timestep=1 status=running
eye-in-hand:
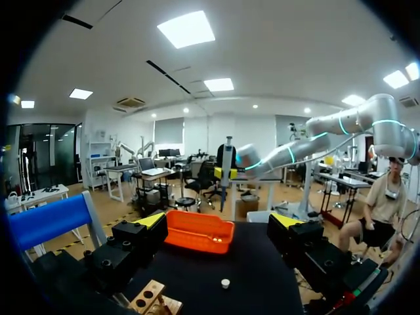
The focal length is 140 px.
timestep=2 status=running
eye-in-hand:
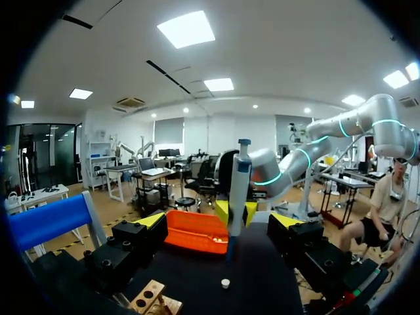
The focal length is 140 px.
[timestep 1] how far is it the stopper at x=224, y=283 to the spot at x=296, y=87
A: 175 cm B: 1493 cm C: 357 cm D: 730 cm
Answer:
C
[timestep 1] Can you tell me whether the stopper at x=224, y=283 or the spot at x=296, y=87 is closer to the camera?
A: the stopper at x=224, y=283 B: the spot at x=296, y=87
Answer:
A
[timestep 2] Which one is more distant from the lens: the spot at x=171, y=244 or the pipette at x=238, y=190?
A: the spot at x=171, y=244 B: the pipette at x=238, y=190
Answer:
A
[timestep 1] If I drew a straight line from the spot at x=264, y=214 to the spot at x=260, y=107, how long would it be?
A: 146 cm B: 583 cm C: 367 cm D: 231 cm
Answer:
C
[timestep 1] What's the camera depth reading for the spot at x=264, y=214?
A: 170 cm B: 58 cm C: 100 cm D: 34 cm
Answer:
A
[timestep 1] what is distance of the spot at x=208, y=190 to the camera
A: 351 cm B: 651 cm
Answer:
A
